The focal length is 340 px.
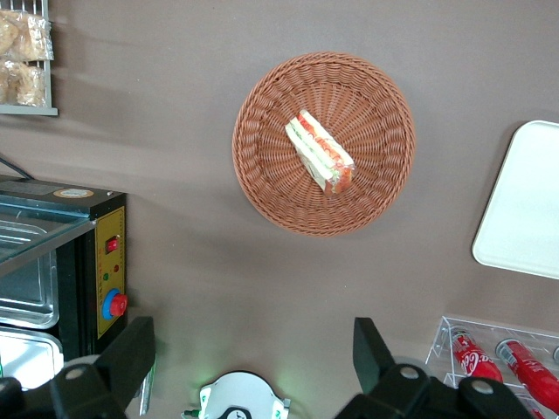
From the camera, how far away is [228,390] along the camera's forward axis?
689 millimetres

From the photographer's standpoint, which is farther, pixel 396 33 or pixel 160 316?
pixel 160 316

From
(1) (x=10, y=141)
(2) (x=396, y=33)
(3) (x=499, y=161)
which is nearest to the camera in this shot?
(2) (x=396, y=33)

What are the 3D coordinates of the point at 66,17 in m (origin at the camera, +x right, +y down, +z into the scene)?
(-0.361, -0.331, 0.566)

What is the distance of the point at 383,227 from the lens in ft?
2.067

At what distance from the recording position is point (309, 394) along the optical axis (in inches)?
29.13

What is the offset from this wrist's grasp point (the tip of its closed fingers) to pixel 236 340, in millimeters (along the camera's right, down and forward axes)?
(-84, 216, 551)

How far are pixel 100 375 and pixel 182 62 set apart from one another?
0.573 m

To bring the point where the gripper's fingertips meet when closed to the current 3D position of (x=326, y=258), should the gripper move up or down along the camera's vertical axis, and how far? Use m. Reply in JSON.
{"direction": "down", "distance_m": 0.034}

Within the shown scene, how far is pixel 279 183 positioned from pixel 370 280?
262 millimetres

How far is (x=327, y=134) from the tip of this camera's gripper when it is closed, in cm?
40.2

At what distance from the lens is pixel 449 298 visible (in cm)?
65.9

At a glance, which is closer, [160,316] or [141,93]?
[141,93]

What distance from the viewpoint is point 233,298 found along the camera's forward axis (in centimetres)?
68.9

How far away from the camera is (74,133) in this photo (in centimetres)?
61.8

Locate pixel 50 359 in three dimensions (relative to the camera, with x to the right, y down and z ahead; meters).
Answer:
(-0.422, 0.264, 0.613)

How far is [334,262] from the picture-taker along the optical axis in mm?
654

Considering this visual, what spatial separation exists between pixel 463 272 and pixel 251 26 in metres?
0.585

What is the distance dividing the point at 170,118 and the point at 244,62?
0.535 feet

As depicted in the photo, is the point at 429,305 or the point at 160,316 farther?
the point at 160,316

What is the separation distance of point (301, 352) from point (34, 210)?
55.5 cm

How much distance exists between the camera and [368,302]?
672 millimetres

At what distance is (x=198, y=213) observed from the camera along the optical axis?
64.5 centimetres

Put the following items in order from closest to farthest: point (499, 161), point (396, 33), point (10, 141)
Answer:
1. point (396, 33)
2. point (499, 161)
3. point (10, 141)

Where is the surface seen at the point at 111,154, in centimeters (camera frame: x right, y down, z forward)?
(-31.6, -11.1, 62.4)

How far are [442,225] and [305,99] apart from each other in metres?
0.339

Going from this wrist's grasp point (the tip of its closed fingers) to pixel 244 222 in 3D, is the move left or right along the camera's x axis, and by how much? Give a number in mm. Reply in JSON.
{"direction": "left", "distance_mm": 58}
